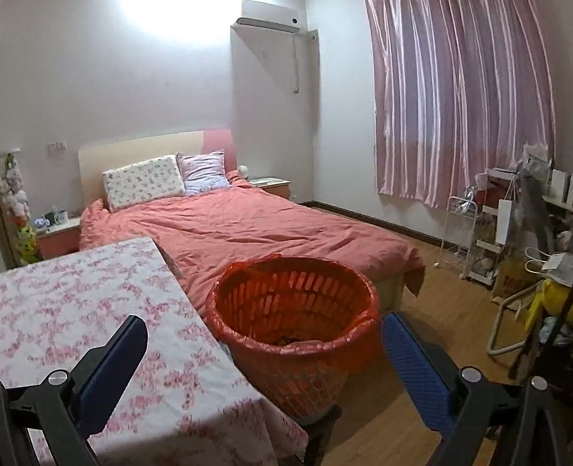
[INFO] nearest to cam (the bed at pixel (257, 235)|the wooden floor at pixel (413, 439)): the wooden floor
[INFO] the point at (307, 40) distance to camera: 2.94 m
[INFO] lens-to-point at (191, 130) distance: 2.46 m
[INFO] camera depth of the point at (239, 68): 2.57 m
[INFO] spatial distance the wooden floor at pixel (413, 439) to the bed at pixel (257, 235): 1.15 m
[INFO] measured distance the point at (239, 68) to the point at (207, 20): 0.66 m
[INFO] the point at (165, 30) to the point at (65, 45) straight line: 0.97 m
